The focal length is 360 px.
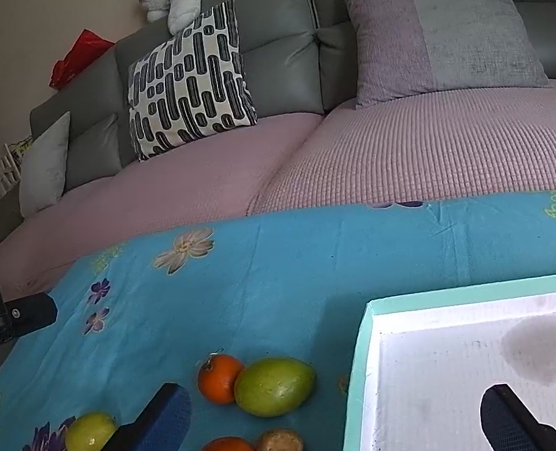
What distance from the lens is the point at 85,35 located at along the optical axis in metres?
1.212

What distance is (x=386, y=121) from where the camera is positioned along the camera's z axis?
540 millimetres

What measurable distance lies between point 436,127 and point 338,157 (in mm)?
149

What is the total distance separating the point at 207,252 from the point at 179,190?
28.0 cm

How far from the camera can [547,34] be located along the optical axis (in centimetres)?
58.5

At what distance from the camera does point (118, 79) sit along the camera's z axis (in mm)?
1235

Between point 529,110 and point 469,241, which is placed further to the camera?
point 529,110

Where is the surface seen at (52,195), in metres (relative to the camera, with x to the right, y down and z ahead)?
(-0.919, -0.161, 1.232)

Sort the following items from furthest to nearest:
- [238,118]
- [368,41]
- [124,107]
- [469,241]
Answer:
1. [124,107]
2. [238,118]
3. [368,41]
4. [469,241]

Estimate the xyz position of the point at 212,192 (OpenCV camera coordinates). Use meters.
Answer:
(-0.108, -0.057, 0.578)

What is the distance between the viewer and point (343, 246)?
311mm

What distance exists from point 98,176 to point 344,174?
1.140 m

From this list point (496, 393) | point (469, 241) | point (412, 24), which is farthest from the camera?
point (412, 24)

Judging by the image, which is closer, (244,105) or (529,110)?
(529,110)

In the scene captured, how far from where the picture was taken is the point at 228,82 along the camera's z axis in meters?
0.841

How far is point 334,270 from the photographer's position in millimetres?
291

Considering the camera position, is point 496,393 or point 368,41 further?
point 368,41

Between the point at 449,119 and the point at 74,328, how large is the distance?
22.96 inches

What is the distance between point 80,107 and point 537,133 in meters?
1.554

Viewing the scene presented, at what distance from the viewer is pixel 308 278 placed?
0.966 ft

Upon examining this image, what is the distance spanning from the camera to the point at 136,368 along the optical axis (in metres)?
0.280

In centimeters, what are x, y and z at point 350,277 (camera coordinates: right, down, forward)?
(5.8, 4.1, 27.8)

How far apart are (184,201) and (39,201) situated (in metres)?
1.076
